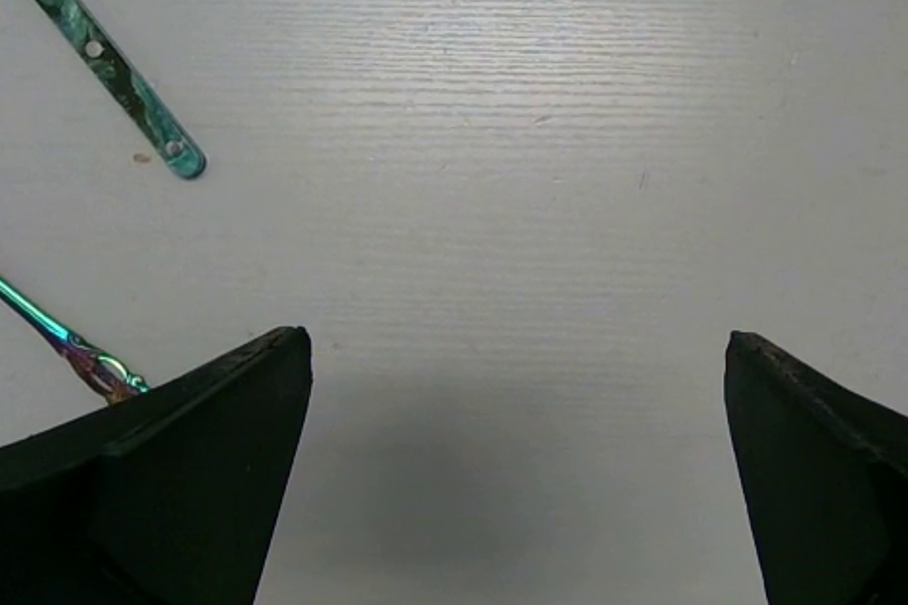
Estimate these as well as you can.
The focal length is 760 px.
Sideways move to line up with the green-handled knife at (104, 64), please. 16.1 centimeters to the left
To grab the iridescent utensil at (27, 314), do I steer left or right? left
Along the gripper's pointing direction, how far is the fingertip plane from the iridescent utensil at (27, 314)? about 8.6 centimeters
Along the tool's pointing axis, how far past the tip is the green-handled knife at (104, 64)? about 15.4 centimeters
